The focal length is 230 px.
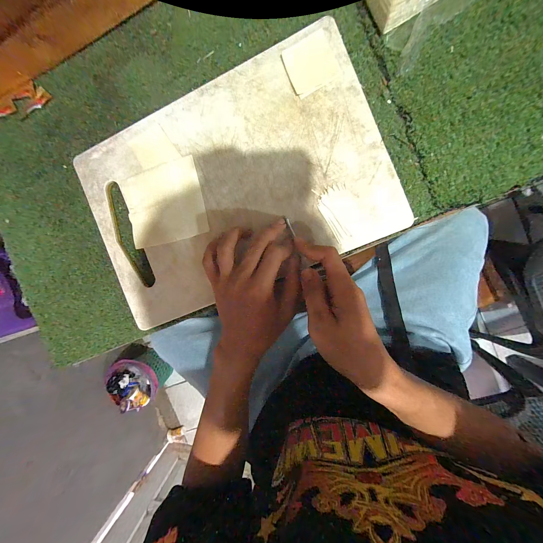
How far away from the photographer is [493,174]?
0.238m

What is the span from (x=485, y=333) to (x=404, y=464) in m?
1.302

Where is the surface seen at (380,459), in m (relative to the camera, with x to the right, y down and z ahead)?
(0.110, 0.190, 0.236)

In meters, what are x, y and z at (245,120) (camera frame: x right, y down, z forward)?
(-0.029, -0.170, 0.263)

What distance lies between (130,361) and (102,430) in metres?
0.492

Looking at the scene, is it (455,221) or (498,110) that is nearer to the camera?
(498,110)

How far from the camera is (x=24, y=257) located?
1.068ft

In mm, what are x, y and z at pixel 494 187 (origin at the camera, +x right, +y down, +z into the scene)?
(228, -86, 239)

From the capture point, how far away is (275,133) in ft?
0.850

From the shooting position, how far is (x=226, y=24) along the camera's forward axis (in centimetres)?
27.0

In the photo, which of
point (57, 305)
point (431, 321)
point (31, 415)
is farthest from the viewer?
point (31, 415)

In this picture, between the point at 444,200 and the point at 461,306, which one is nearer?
the point at 444,200

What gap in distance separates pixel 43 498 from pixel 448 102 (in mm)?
1979

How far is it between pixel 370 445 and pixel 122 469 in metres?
1.798

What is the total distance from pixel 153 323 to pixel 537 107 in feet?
1.556

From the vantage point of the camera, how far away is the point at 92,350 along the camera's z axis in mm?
330

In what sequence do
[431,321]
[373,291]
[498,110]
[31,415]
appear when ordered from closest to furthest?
[498,110] → [431,321] → [373,291] → [31,415]

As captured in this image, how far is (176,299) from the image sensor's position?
0.291m

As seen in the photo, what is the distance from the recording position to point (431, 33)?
0.239m

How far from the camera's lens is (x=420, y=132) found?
246mm

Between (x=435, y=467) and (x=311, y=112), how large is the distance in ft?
1.201

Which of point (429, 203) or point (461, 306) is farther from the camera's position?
point (461, 306)

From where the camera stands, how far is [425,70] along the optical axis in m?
0.242
